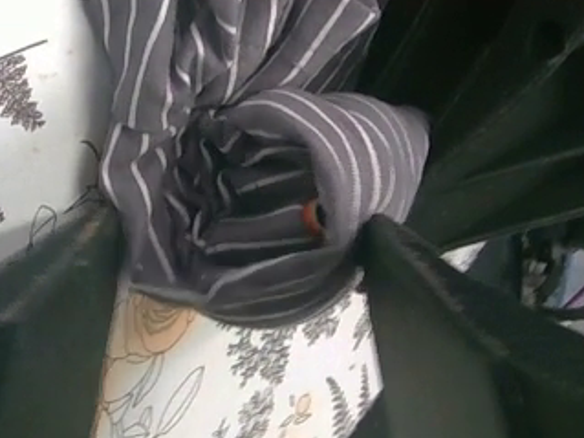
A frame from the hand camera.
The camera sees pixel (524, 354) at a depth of 7.9 cm.
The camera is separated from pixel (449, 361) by 9.1 cm.
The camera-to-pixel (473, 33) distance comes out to 19.3 cm.
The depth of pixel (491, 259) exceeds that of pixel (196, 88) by 25.4 cm.
